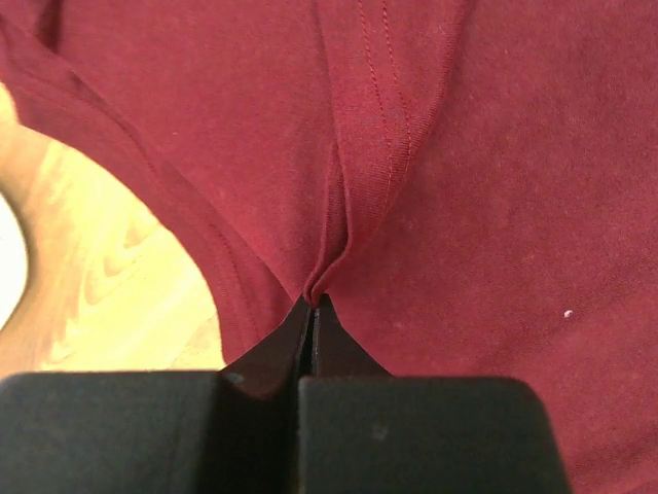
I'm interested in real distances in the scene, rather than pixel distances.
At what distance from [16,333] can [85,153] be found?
0.142 m

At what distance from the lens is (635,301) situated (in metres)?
0.147

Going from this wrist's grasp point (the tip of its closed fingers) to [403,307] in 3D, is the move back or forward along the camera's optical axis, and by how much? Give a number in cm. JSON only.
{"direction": "forward", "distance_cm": 2.2}

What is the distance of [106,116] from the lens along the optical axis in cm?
18.2

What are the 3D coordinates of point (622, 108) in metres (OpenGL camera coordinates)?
(0.095, 0.047, -0.130)

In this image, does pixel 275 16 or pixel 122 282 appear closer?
pixel 275 16

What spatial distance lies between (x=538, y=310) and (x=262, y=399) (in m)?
0.145

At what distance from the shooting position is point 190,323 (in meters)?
0.210

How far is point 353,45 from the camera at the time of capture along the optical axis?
14.2 centimetres

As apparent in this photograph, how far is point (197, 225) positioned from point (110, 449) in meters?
0.166

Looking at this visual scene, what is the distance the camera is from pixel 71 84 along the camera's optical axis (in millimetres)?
181

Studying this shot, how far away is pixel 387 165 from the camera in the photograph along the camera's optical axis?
15.0 cm

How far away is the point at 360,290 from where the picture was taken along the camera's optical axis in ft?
0.570

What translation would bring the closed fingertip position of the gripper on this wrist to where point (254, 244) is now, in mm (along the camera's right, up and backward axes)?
(-28, 20, -26)

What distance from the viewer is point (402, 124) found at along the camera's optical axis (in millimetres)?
145

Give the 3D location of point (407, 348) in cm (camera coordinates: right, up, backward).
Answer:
(3.3, -4.2, -17.8)

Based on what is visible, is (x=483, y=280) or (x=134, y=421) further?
(x=483, y=280)

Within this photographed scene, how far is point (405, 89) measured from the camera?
142mm

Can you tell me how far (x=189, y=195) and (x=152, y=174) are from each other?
20 mm

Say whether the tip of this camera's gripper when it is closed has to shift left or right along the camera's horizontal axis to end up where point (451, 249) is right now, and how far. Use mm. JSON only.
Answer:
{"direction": "right", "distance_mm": 53}

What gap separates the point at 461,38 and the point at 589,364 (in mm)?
133

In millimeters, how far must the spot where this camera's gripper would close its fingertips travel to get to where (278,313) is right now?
44

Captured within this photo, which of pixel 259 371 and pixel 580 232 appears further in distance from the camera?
pixel 580 232

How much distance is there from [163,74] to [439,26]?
0.366 ft

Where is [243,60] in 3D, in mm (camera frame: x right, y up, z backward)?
(-34, 75, -155)

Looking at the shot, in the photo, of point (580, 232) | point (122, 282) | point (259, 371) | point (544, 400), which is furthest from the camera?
point (122, 282)

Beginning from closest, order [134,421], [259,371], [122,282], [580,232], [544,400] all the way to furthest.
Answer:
[134,421] → [259,371] → [580,232] → [544,400] → [122,282]
